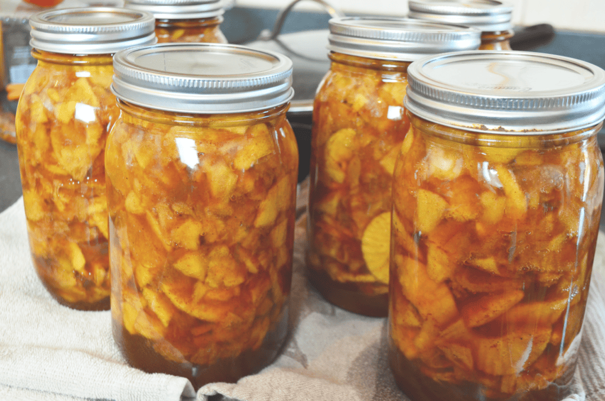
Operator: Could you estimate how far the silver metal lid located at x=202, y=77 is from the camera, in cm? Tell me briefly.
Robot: The depth of the silver metal lid located at x=202, y=77 is 43.5 cm.
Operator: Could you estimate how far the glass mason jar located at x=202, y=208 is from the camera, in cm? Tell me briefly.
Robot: The depth of the glass mason jar located at x=202, y=208 is 45.3 cm.
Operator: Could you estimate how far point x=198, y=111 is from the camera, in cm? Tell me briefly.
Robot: The depth of point x=198, y=111 is 44.0 cm.
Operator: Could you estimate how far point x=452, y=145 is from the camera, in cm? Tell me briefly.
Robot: The depth of point x=452, y=145 is 43.8 cm.
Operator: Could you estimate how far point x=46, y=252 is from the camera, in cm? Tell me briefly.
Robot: The depth of point x=46, y=252 is 55.6 cm.
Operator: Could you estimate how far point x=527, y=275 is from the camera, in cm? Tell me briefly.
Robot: The depth of point x=527, y=275 is 44.0 cm.
